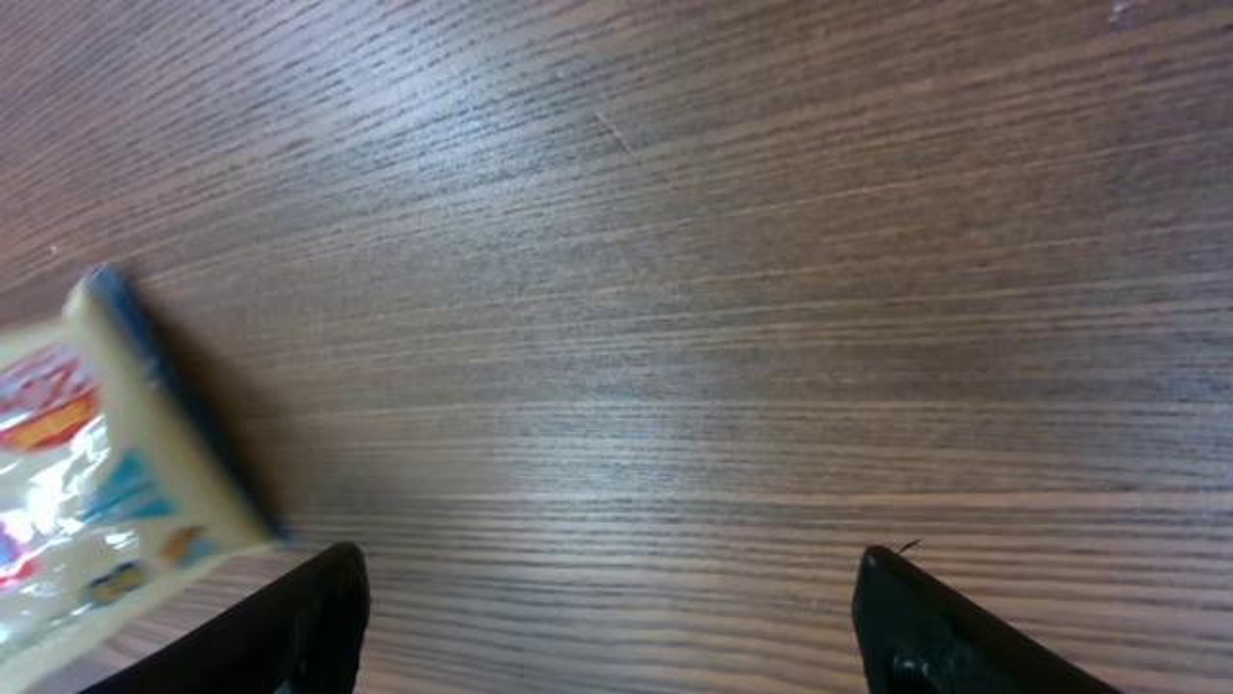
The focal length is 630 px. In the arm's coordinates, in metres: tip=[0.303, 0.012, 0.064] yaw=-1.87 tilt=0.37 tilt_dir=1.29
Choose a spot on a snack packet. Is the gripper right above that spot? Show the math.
Snack packet: pixel (130, 511)
Spot straight below the gripper: (721, 363)
Offset right in the picture ≈ -0.227 m
Offset up in the picture ≈ -0.096 m
Picture right, in the arm's axes = (cos(yaw), sin(yaw)) = (cos(-1.87), sin(-1.87)) = (-0.295, -0.956)
Picture up, in the arm's axes = (-sin(yaw), cos(yaw)) = (0.956, -0.295)
Move = offset right × picture right + offset up × picture up = -0.227 × (-0.295, -0.956) + (-0.096) × (0.956, -0.295) = (-0.025, 0.245) m
New position = tip + move = (0.303, 0.012) + (-0.025, 0.245) = (0.278, 0.257) m
Length of the move = √((-0.025)² + 0.245²) = 0.246 m
Lined up (within 0.02 m)? 0.246 ≥ 0.02, so no
